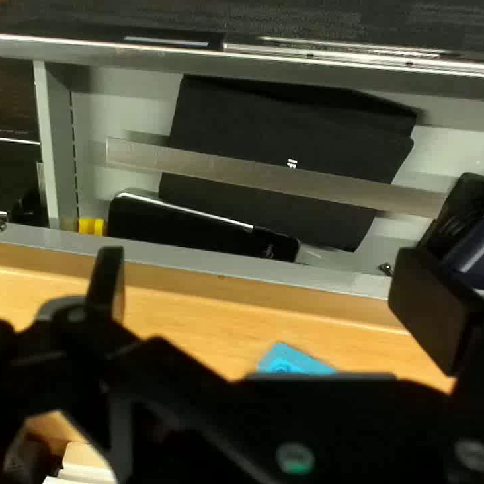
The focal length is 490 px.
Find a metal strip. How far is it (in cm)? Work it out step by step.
Position in the image: (242, 171)
Edge pixels: (106, 151), (440, 206)
Apparent size = √((440 - 106)² + (206 - 151)²) = 338 px
Actual size ≈ 30.2 cm
Depth = focal length × actual size / apparent size = 490 × 30.2 / 338 = 43.8 cm
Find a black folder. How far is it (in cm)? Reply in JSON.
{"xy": [276, 120], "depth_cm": 42.3}
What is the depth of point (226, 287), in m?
0.409
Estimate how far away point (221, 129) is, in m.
0.439
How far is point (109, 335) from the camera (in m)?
0.105
